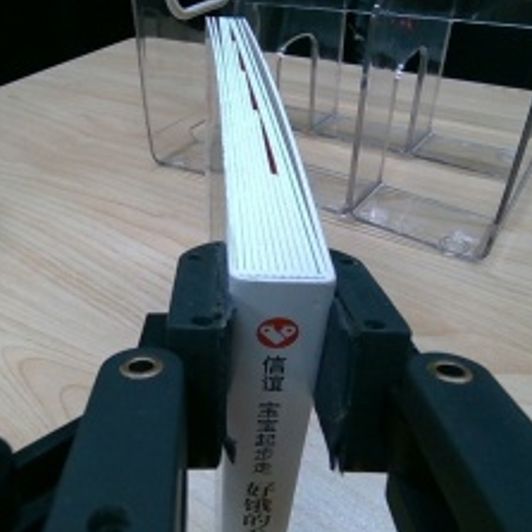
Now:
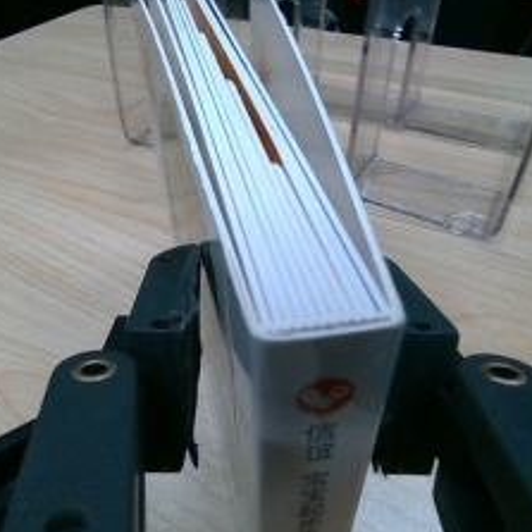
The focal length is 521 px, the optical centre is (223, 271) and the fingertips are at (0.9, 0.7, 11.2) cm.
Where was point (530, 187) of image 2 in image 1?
[527, 215]
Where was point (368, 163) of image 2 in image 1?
[372, 188]
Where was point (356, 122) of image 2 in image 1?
[357, 149]
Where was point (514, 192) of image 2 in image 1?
[500, 217]
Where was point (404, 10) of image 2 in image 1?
[413, 46]
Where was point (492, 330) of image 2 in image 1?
[470, 344]
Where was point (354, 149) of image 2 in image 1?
[355, 173]
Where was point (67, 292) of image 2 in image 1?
[88, 293]
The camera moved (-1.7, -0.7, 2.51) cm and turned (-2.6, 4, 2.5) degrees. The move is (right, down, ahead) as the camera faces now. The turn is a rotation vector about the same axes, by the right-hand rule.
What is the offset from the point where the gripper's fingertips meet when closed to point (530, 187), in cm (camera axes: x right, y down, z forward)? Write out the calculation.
In image 1: (527, 215)
Lens distortion: small
With the camera's turn undone = (527, 215) rotated by (2.6, -4, -2.5) degrees = (479, 181)
Shift in x = 479 - 530 = -51 px
Pixels from centre = 479 - 223 = 256 px
Depth = (focal length × move right - pixels from centre × move ahead) / shift = (521 × (-1.7) - 256 × 2.51) / (-51) = (-885.7 - 642.56) / (-51) = -1528.26 / (-51) = 30.0 cm
Right of the camera ≈ 17.9 cm
Down from the camera ≈ -4.9 cm
Offset = (right, down, depth) - fingertips = (17.9, -4.9, 30.0) - (0.9, 0.7, 11.2) = (17.0, -5.6, 18.8) cm
Between the fingers? no
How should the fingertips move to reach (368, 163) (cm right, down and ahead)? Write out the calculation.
In image 1: (372, 188)
Lens distortion: small
With the camera's turn undone = (372, 188) rotated by (2.6, -4, -2.5) degrees = (330, 160)
Shift in x = 330 - 368 = -38 px
Pixels from centre = 330 - 223 = 107 px
Depth = (focal length × move right - pixels from centre × move ahead) / shift = (521 × (-1.7) - 107 × 2.51) / (-38) = (-885.7 - 268.57) / (-38) = -1154.27 / (-38) = 30.4 cm
Right of the camera = (x - centre x) × depth / focal length = (368 - 223) × 30.4 / 521 = 8.5 cm
Down from the camera = (y - centre y) × depth / focal length = (163 - 271) × 30.4 / 521 = -6.3 cm
Offset = (right, down, depth) - fingertips = (8.5, -6.3, 30.4) - (0.9, 0.7, 11.2) = (7.6, -7.0, 19.2) cm
Between the fingers? no
